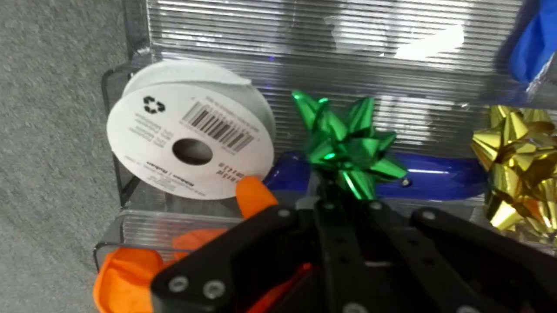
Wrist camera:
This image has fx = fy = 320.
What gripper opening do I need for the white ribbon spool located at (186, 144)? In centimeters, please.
About 7.4 centimeters.

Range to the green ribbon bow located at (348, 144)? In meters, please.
Around 0.138 meters.

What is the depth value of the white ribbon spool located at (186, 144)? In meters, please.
Roughly 0.156 meters from the viewpoint.

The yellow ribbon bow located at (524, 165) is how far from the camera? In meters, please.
0.155 meters.

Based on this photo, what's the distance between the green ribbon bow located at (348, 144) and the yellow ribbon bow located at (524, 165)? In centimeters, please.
9.1 centimeters

